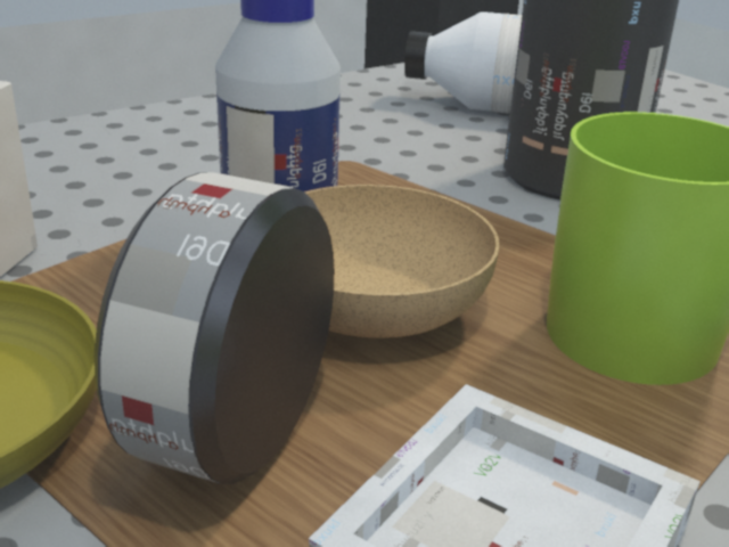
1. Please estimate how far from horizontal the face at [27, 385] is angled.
0°.
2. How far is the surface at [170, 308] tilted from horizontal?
50°.
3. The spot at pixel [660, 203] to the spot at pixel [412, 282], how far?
0.113 m.
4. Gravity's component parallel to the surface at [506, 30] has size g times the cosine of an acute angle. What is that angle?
57°.
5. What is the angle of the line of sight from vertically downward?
61°.
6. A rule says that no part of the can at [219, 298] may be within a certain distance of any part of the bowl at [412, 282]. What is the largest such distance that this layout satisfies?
0.006 m.
